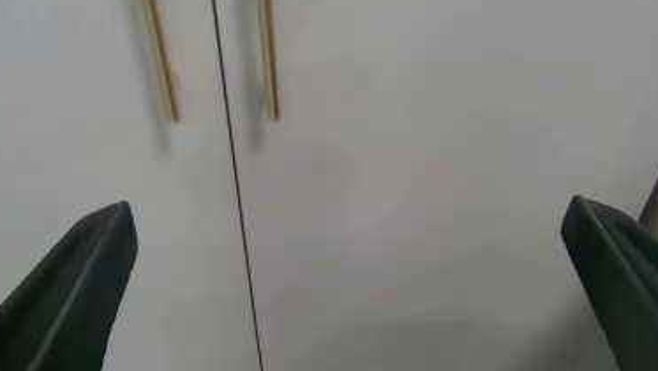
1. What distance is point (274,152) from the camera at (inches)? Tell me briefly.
The camera is separated from point (274,152) by 20.7 inches.
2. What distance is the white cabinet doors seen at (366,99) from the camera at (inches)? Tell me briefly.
The camera is separated from the white cabinet doors seen at (366,99) by 19.7 inches.
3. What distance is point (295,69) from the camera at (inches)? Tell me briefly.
The camera is separated from point (295,69) by 18.8 inches.
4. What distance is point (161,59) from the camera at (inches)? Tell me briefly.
The camera is separated from point (161,59) by 17.1 inches.
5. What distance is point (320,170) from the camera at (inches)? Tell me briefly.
The camera is separated from point (320,170) by 21.4 inches.
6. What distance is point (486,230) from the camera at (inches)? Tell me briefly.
The camera is separated from point (486,230) by 23.9 inches.
